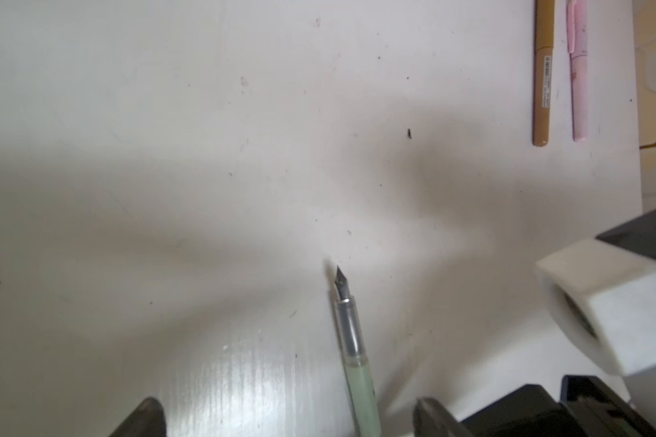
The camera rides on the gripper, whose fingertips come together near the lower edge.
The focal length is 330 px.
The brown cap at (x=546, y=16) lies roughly 15 in from the fingertips.
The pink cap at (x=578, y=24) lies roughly 18 in from the fingertips.
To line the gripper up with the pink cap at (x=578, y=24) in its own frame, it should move 12 in right and 5 in up.
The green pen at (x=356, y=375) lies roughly 3 in from the fingertips.
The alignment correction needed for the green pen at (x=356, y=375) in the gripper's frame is 1 in right and 2 in down.
